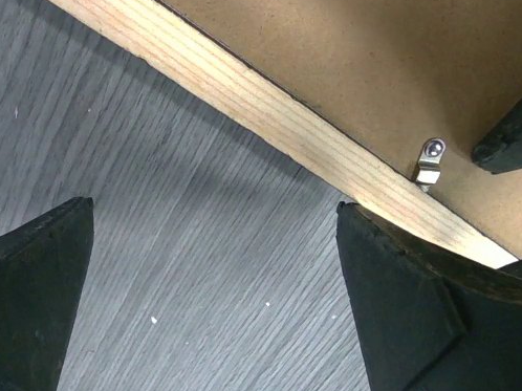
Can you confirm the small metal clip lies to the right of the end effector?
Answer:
Yes.
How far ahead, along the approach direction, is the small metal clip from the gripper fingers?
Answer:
About 0.009 metres.
